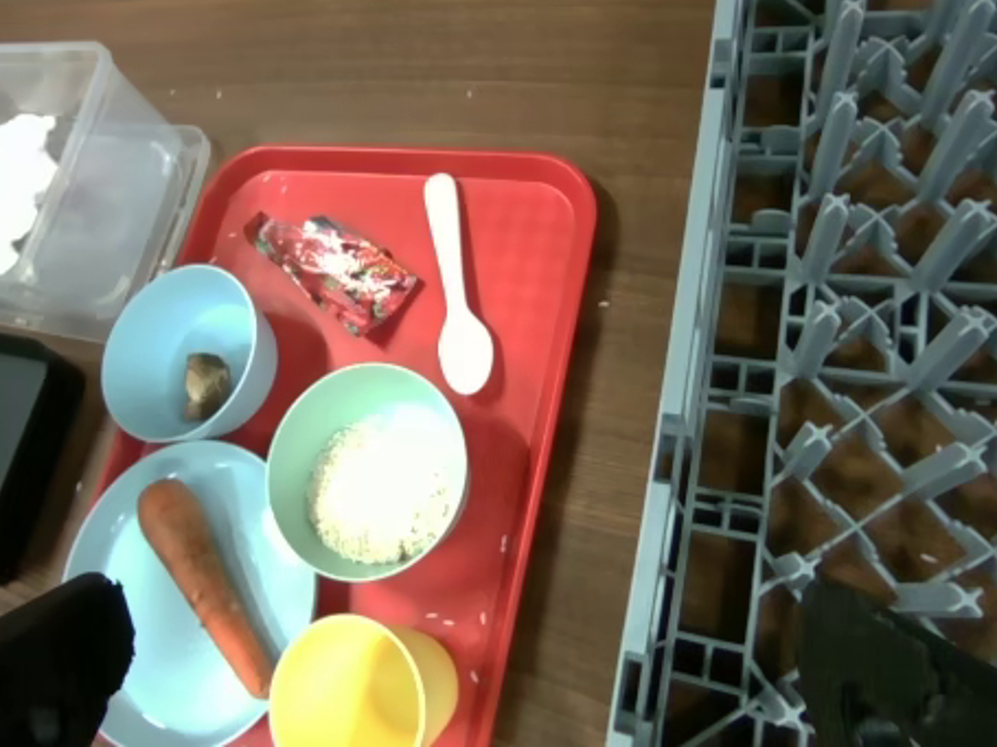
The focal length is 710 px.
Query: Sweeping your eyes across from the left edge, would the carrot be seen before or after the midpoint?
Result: before
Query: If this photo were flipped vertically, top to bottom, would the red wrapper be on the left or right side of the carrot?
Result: right
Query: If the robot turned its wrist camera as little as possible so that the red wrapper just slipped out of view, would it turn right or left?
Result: right
